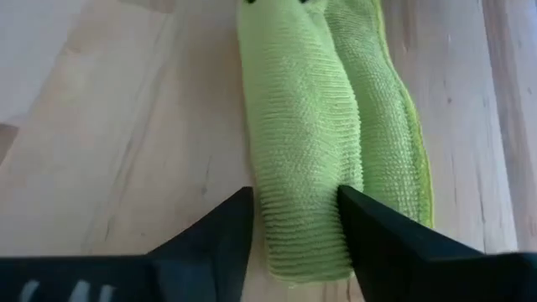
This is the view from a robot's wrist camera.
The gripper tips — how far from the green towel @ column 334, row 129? Roughly 31mm
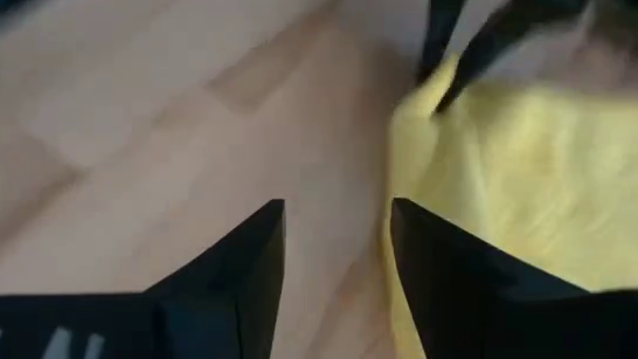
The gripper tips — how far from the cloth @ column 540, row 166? Roughly 150mm
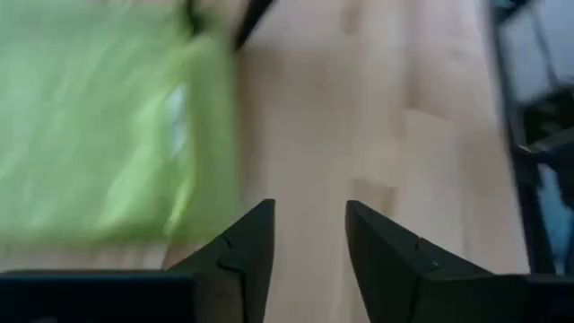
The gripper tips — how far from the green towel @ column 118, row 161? Roughly 106mm
